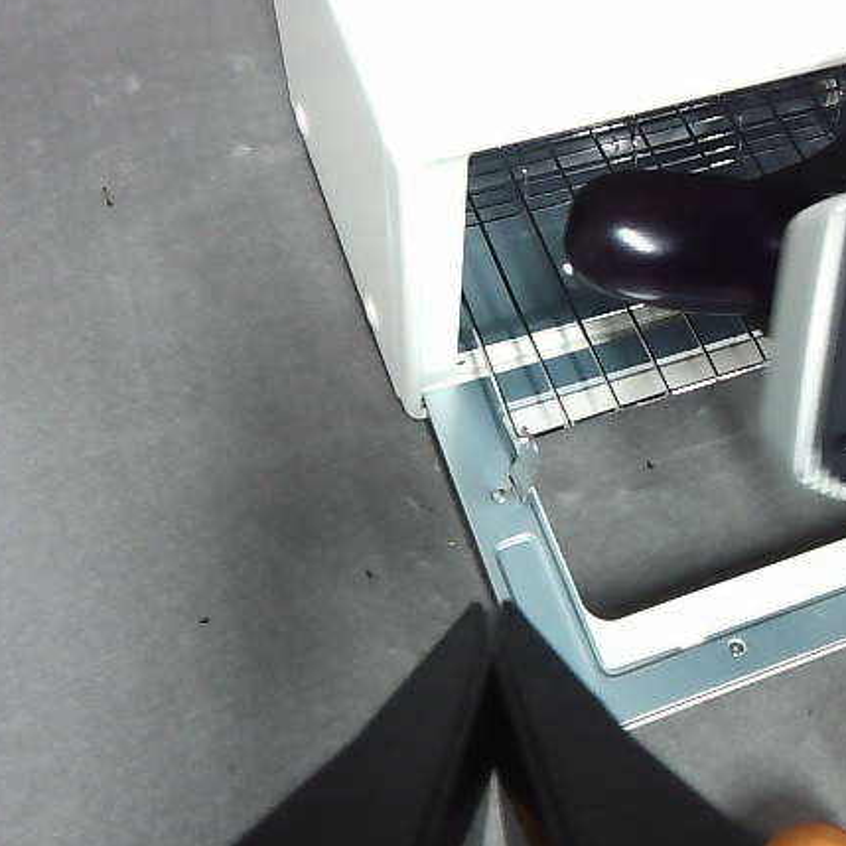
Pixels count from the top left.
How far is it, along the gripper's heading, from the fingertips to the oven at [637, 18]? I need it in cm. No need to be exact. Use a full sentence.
For the fingertips to be even with the oven at [637, 18], the arm must advance 21 cm.
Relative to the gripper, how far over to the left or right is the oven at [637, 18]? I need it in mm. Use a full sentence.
Centering the tool tip on the oven at [637, 18] calls for a sideways translation of 45 mm to the right.
